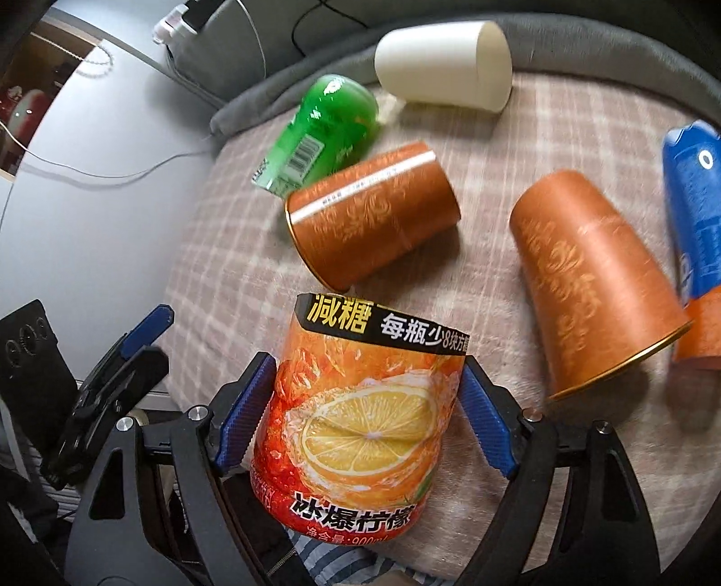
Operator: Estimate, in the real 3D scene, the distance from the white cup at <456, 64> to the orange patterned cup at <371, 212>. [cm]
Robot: approximately 11.8 cm
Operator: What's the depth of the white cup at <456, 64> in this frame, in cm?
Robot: approximately 12.7 cm
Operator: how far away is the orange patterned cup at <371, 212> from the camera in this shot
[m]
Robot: approximately 0.132 m
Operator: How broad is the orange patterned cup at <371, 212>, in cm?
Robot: approximately 5.5 cm
